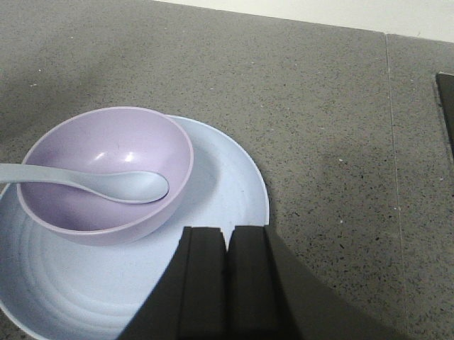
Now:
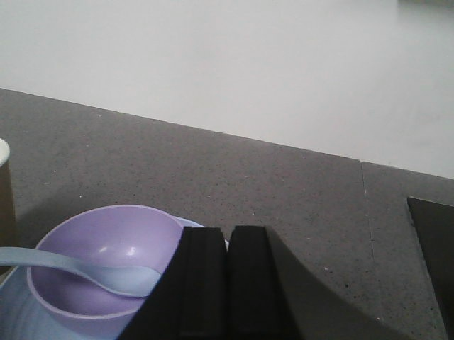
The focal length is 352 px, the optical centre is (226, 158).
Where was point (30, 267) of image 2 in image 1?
[20, 183]
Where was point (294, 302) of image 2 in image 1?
on the gripper
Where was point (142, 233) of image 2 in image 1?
[140, 136]
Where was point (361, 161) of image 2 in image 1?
[386, 33]
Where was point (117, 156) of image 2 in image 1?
[106, 48]
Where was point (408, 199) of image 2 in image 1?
[438, 75]
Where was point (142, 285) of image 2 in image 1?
[147, 191]
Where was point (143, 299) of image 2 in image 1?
[149, 203]
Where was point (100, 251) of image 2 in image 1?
[97, 158]
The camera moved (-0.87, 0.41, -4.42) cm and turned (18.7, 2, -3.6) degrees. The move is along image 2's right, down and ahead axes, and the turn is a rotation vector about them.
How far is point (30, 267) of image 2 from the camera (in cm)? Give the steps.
Same point in image 1: (20, 183)
Lens distortion: small
With the camera's turn undone = (20, 183) rotated by (-18.7, -2, 3.6) degrees = (-19, 292)
Disparity in x = -19 - 30 = -49 px
Pixels from centre = -19 - 226 = -245 px
Depth = (focal length * move right - pixels from centre * move ahead) / disparity = (352 * (-0.87) - (-245) * (-4.42)) / (-49) = (-306.24 - 1082.9) / (-49) = -1389.14 / (-49) = 28.3 cm
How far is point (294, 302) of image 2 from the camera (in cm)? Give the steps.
Same point in image 1: it moves with the camera, so can't triangulate
Depth ≈ 7.3 cm
